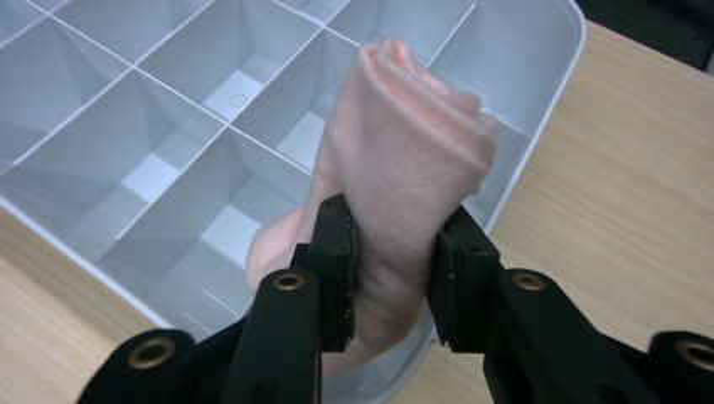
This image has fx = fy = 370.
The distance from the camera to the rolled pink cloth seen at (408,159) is 7.7 cm.
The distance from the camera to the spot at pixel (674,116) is 27.0 cm.
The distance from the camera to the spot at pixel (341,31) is 22.1 cm.
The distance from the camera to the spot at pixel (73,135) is 17.5 cm.
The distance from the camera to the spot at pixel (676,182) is 24.7 cm.
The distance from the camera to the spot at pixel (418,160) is 7.6 cm.
